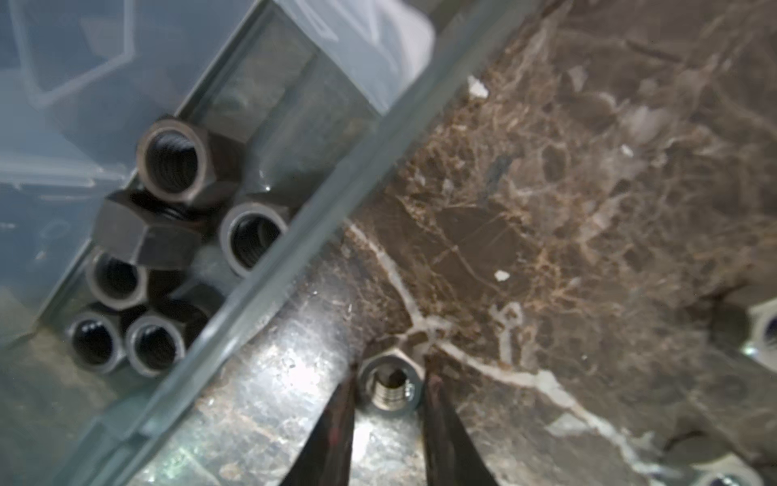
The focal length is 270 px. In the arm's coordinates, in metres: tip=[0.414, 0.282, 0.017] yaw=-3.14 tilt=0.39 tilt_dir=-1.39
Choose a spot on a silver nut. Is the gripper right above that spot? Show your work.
Silver nut: pixel (389, 384)
Going straight down, the gripper lands at: (388, 396)
Error right in the picture ≈ 0.000 m
Error up in the picture ≈ 0.003 m
Picture right, in the arm's axes = (cos(yaw), sin(yaw)) = (cos(-3.14), sin(-3.14)) = (-1.000, -0.002)
Picture up, in the arm's axes = (-sin(yaw), cos(yaw)) = (0.002, -1.000)
Move = error right · picture right + error up · picture up = 0.000 · (-1.000, -0.002) + 0.003 · (0.002, -1.000) = (0.000, -0.003) m
Target = tip + move = (0.414, 0.282) + (0.000, -0.003) = (0.414, 0.279) m
Length of the move = √(0.000² + (-0.003)²) = 0.003 m
Lined up (within 0.02 m)? 0.003 < 0.02, so yes
